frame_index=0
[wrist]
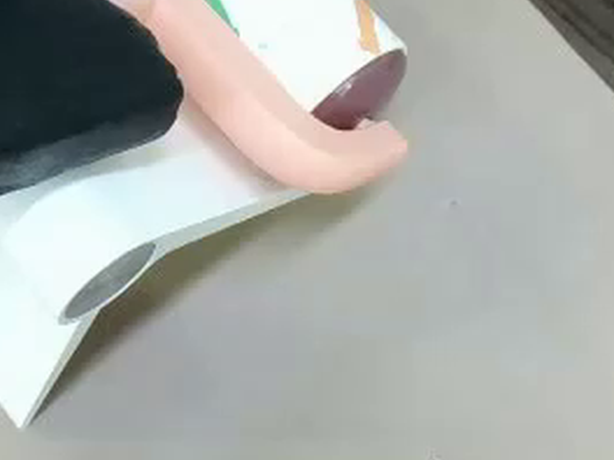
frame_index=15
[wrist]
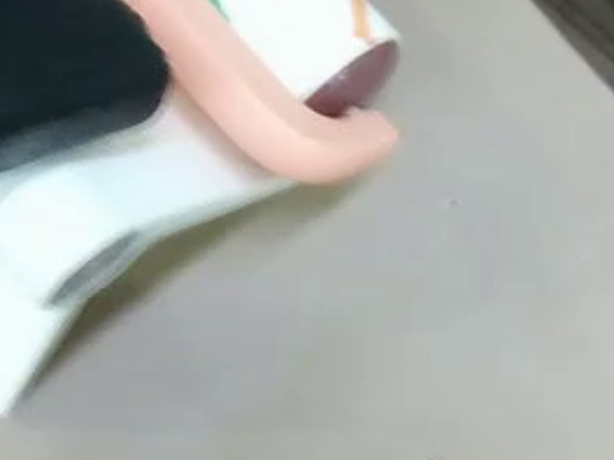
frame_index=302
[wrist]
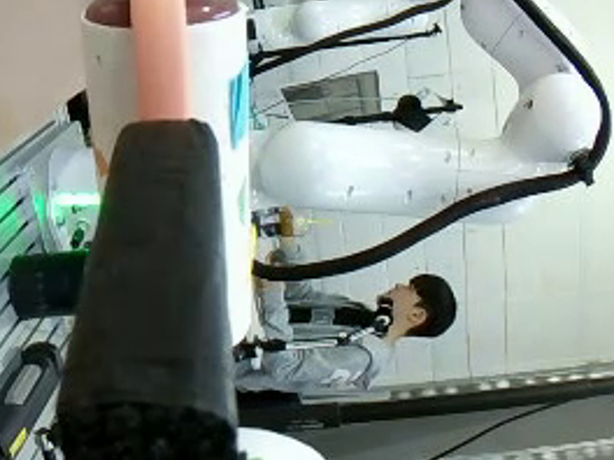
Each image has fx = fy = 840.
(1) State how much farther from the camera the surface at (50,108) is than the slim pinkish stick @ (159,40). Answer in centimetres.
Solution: 59.1 centimetres.
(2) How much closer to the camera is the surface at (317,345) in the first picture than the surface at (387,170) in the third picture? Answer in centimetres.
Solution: 78.2 centimetres.
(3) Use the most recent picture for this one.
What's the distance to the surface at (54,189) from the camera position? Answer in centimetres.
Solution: 107.0 centimetres.
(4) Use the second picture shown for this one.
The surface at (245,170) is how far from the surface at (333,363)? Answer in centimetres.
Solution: 7.7 centimetres.
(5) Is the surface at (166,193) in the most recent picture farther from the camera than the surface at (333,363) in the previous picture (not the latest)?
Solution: No.
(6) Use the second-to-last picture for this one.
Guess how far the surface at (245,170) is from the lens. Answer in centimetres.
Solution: 18.0 centimetres.
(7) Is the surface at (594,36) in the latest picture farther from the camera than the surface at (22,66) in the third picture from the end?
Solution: Yes.
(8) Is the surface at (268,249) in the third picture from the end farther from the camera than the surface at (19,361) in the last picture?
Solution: No.
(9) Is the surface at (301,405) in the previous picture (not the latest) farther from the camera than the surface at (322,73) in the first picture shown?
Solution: Yes.
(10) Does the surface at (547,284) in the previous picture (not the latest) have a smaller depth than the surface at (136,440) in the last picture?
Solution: No.
